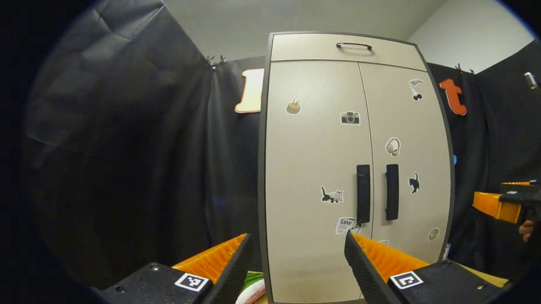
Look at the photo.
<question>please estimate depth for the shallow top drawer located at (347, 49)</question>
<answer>Somewhere near 44.8 centimeters.</answer>
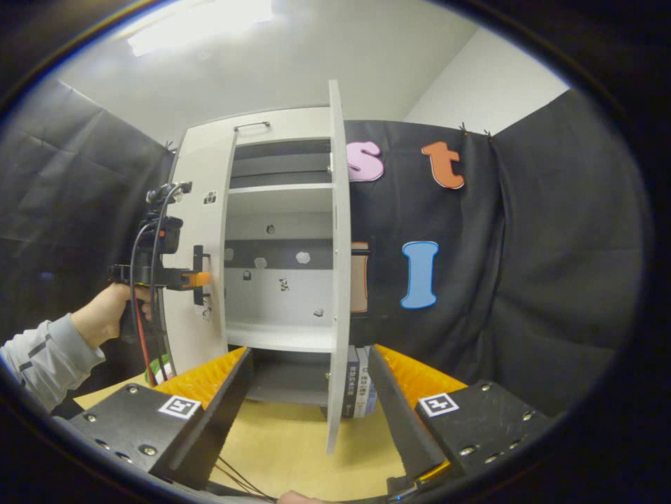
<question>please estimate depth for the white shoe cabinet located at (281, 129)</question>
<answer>Somewhere near 54.6 centimeters.</answer>
